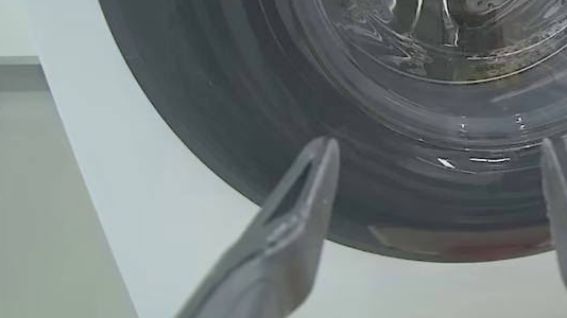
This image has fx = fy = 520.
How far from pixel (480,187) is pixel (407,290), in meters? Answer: 0.169 m
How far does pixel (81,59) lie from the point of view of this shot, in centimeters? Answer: 38.8 cm
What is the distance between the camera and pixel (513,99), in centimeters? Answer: 39.7 cm
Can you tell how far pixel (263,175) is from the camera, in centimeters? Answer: 40.3 cm
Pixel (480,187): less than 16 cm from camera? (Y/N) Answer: N
